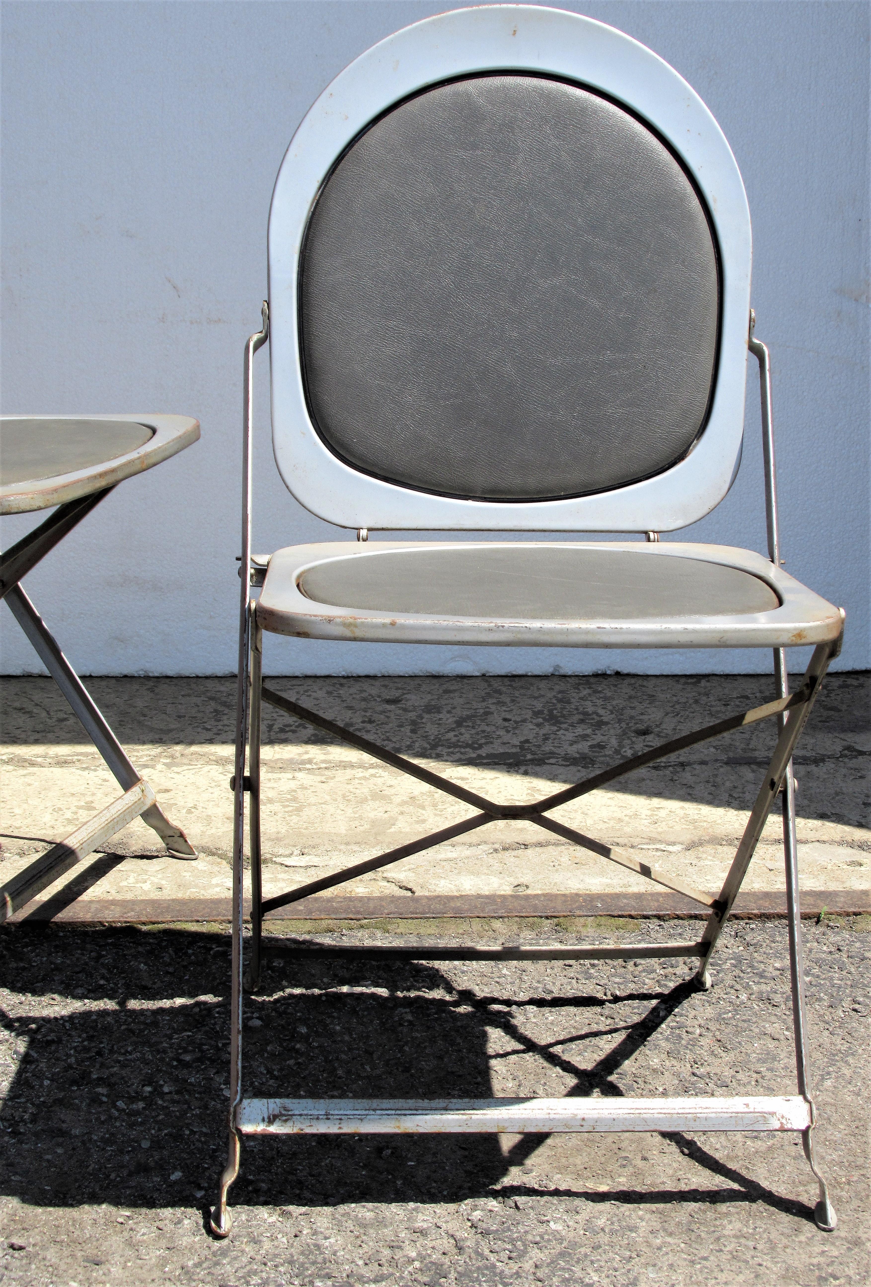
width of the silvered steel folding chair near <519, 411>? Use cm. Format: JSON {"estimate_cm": 38}
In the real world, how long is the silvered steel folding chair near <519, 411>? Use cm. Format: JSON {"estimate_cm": 82}
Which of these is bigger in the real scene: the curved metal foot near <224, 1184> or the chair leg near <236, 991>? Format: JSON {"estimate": "chair leg"}
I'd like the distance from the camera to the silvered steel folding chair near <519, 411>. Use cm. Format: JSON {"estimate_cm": 138}
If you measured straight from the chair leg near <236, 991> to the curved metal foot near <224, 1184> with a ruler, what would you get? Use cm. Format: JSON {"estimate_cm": 12}
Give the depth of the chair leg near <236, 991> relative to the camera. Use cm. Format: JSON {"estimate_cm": 122}
